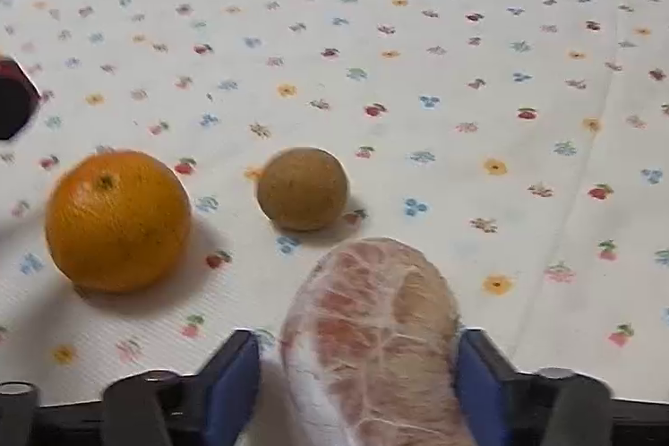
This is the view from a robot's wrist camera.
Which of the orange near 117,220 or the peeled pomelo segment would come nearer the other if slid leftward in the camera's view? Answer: the peeled pomelo segment
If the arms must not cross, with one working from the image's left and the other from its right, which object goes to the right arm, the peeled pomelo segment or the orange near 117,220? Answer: the peeled pomelo segment
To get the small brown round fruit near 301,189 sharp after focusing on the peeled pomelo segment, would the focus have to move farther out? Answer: yes
